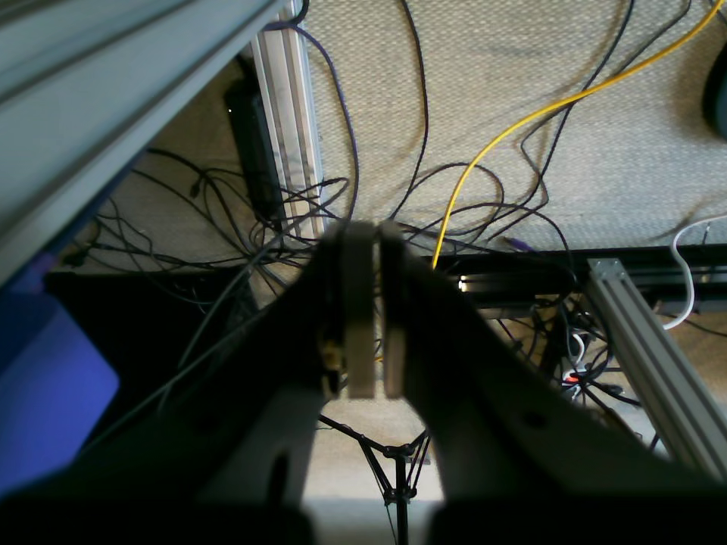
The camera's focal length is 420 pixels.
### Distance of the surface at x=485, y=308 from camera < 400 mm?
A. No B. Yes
A. No

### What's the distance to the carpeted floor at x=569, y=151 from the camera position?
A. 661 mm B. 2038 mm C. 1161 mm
A. 661 mm

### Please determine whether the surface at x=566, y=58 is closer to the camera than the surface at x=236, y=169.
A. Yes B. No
A. Yes

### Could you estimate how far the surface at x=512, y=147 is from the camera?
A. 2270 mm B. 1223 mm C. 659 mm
C. 659 mm

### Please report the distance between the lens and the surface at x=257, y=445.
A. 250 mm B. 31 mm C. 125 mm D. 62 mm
D. 62 mm

